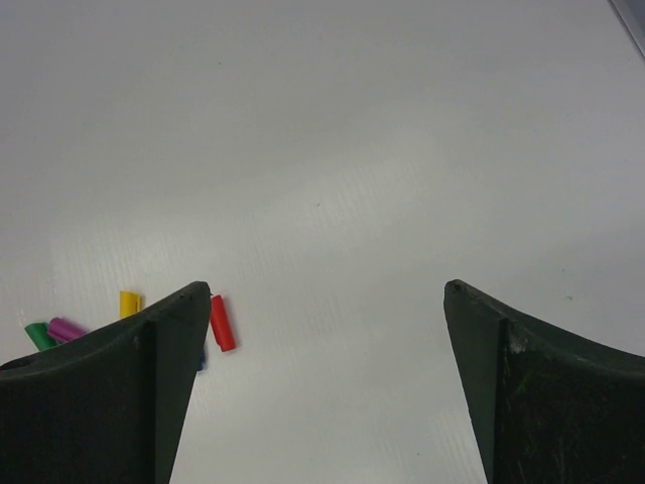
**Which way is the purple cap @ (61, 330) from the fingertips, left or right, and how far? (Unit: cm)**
20.6 cm to the left or so.

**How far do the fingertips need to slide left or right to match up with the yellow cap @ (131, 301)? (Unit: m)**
My estimate is 0.152 m to the left.

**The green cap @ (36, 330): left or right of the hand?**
From what I can see, left.

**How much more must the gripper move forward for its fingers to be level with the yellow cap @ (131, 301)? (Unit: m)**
Close to 0.077 m.

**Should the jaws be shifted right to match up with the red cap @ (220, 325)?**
Nope

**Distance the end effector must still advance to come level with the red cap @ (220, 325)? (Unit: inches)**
It's 2.3 in.

